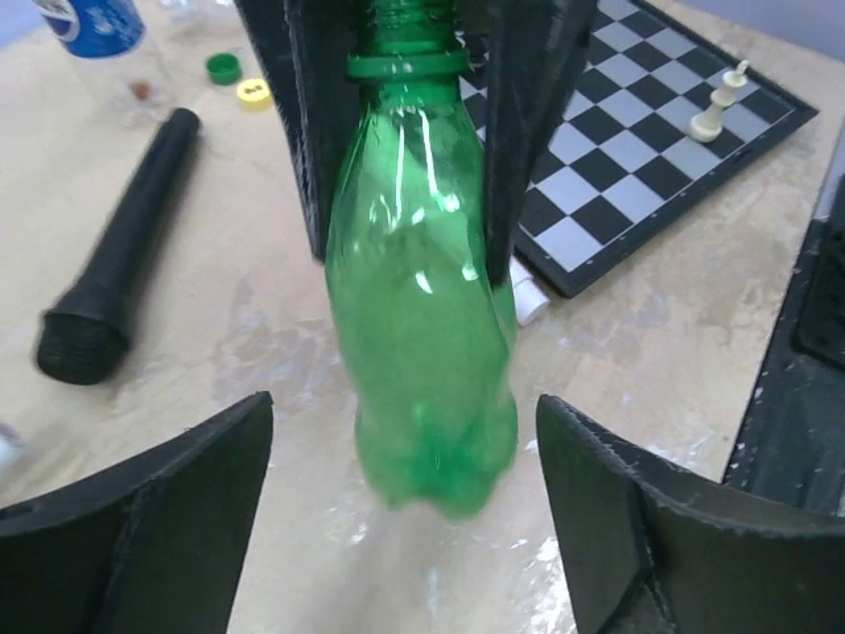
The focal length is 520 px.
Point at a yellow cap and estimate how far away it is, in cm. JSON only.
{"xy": [254, 91], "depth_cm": 45.0}
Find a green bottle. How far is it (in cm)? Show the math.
Pixel: (427, 333)
Edge pixels: (327, 275), (484, 246)
Size in the image = sqrt((484 - 327)^2 + (275 - 246)^2) = 160 px
Real size ≈ 4.3 cm
Distance = focal length * real size / size in the image = 520 * 4.3 / 160 = 14.0 cm
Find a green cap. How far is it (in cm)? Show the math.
Pixel: (225, 66)
Edge pixels: (209, 74), (239, 64)
Size in the image = sqrt((239 - 209)^2 + (74 - 64)^2) = 32 px
Real size ≈ 2.8 cm
Distance = focal length * real size / size in the image = 520 * 2.8 / 32 = 45.5 cm
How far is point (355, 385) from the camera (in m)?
0.16
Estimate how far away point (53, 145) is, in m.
0.42
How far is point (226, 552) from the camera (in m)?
0.11
